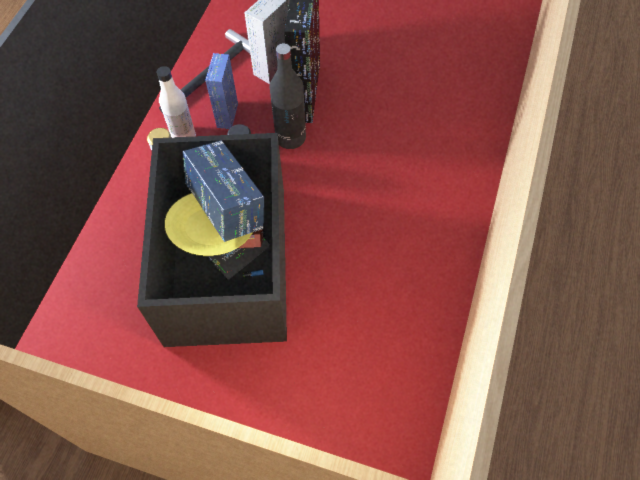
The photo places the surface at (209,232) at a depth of 1.3 meters.
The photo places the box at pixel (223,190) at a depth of 1.3 meters.
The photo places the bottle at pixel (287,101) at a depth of 1.5 meters.
